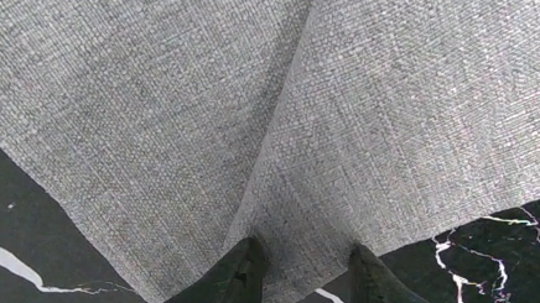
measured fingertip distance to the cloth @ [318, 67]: 5.2 cm
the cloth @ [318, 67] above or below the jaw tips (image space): above
